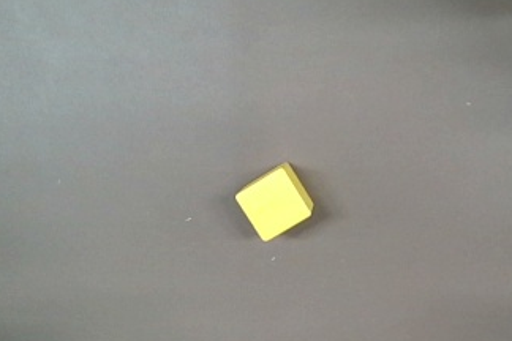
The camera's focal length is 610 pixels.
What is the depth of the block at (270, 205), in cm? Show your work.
True size ≈ 5.5 cm
Opposite edges: (249, 218), (303, 186)
Size in the image = √((303 - 249)² + (218 - 186)²) = 63 px
Depth = focal length · true size / size in the image = 610 · 5.5 / 63 = 53.3 cm
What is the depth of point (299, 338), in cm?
60.6
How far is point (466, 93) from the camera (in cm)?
55.3
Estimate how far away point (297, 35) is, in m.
0.549
